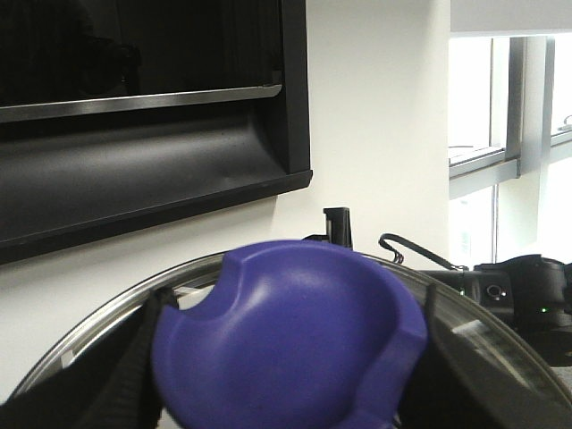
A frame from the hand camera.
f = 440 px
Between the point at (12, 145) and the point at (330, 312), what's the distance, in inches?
Best guess: 16.0in.
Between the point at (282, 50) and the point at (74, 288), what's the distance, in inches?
Best guess: 13.7in.
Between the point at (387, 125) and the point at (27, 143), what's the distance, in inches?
Best guess: 20.1in.
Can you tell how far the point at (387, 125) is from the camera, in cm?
Depth: 71.6cm.
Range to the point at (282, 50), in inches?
Its depth is about 19.7in.
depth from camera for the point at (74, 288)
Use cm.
Depth: 48.2cm.
